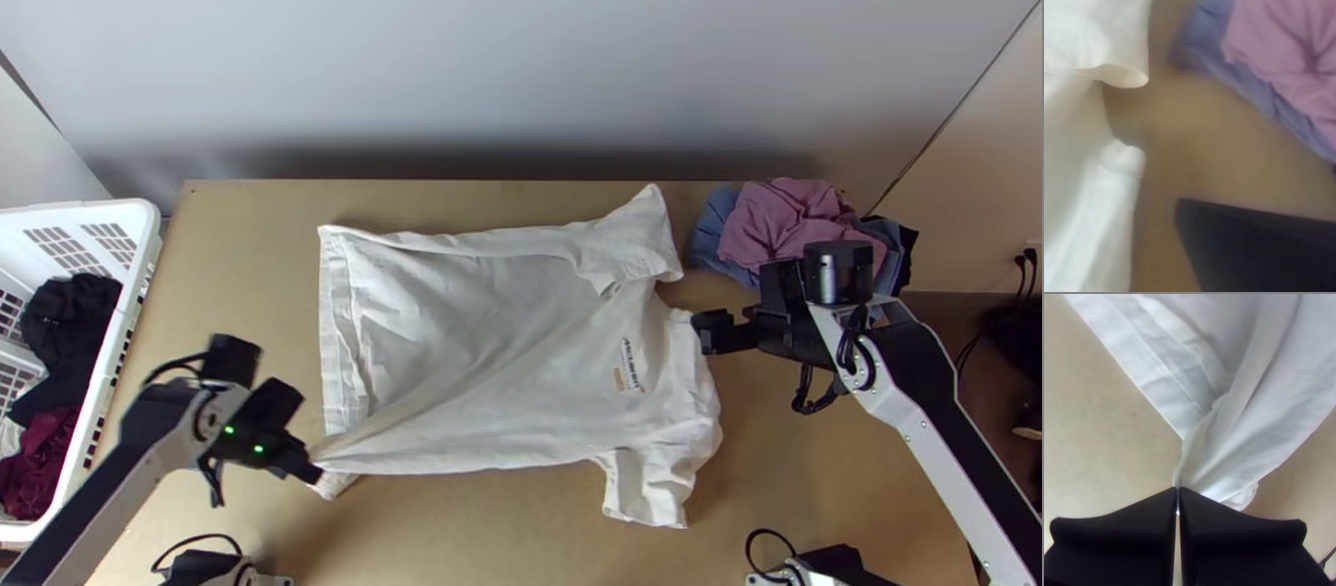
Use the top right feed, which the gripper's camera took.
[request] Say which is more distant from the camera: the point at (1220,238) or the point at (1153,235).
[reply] The point at (1153,235).
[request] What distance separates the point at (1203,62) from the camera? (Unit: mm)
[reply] About 315 mm.
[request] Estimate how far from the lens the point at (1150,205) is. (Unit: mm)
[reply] About 278 mm.
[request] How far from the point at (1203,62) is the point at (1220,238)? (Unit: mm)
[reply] About 244 mm.
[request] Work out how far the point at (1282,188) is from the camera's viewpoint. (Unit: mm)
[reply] About 300 mm.
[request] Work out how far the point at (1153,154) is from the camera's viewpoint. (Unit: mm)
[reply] About 295 mm.
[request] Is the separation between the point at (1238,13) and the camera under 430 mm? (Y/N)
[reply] Y.
